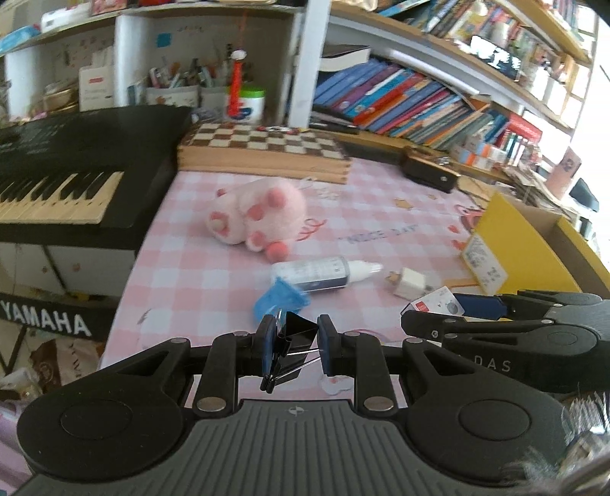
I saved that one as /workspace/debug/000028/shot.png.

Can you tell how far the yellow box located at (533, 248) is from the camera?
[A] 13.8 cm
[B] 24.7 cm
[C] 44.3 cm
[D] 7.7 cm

[B]

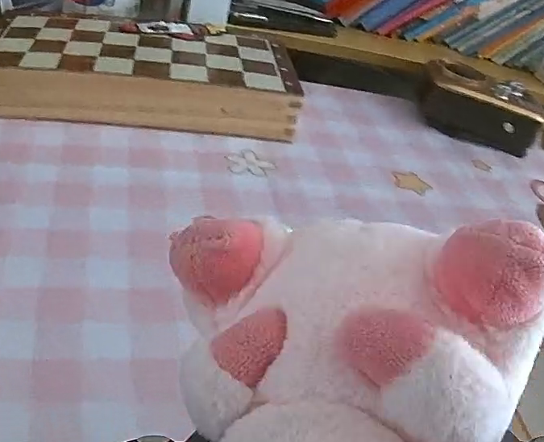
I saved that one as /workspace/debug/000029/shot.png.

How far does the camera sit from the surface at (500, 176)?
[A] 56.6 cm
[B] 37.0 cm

[A]

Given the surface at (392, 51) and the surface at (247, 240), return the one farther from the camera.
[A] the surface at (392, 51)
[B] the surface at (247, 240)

[A]

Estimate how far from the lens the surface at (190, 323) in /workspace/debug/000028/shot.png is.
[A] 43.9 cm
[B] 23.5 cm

[B]

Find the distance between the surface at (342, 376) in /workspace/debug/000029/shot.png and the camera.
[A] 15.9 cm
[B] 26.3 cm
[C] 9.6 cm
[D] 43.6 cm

[C]

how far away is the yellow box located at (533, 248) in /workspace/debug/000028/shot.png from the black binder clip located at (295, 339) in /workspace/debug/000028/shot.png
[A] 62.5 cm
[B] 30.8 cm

[B]

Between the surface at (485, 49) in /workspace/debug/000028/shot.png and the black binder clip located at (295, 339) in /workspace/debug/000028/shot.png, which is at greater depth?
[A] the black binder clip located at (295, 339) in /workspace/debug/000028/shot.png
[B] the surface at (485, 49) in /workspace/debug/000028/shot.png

[B]

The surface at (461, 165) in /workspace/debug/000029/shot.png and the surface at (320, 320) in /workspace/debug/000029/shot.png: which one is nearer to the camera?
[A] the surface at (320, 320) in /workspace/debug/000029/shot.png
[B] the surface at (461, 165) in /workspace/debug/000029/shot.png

[A]

